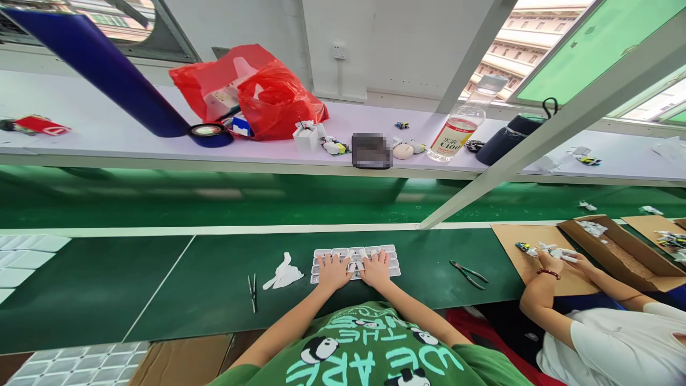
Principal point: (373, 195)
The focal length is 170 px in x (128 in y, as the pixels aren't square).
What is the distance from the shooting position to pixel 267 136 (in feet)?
1.165

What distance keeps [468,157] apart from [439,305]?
625 millimetres

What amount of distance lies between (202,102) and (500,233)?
3.794 ft

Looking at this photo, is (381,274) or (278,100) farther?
(381,274)

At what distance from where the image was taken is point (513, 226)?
857mm

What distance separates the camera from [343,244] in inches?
25.66

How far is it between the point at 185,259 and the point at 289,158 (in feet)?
2.118

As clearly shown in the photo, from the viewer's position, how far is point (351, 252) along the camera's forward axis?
58.5cm

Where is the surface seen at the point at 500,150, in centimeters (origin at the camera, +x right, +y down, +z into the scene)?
(30.0, -14.3, 39.7)

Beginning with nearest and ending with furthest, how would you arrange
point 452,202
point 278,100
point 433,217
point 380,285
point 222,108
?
1. point 278,100
2. point 222,108
3. point 380,285
4. point 452,202
5. point 433,217

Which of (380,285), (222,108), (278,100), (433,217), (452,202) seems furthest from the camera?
(433,217)

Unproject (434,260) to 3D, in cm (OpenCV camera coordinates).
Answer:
(24.1, 34.4, 67.2)

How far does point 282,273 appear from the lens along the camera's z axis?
560 mm

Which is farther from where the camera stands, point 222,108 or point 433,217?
point 433,217

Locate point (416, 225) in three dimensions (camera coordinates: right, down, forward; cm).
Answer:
(19.0, 17.9, 75.3)

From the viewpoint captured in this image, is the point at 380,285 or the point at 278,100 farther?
the point at 380,285

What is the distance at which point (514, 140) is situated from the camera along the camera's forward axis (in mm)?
373

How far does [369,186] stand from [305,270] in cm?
60.5

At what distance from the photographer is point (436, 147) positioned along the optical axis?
0.374 meters

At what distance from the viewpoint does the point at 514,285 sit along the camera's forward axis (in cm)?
64.5

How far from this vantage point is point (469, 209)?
924 millimetres

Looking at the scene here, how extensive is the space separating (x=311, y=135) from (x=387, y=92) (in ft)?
6.318

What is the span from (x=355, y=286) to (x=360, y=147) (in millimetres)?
582
